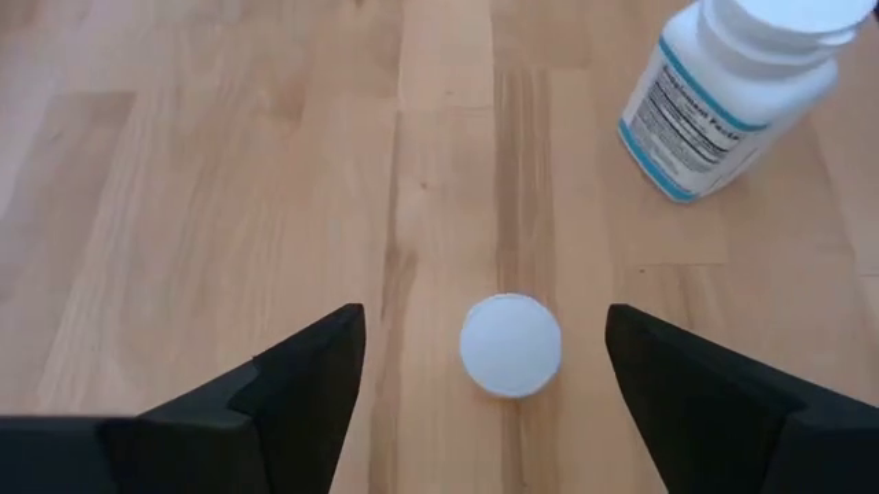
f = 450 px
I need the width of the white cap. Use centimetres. Just about 2.5 cm.
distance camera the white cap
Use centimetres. The depth is 11.2 cm.
